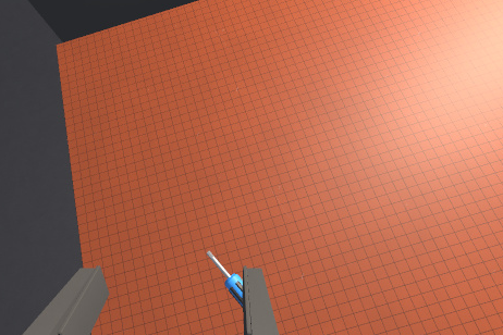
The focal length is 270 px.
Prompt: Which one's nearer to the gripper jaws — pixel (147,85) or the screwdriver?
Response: the screwdriver

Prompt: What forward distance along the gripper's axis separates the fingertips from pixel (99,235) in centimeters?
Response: approx. 21.0cm

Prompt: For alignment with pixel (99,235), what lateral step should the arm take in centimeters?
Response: 15.4cm left

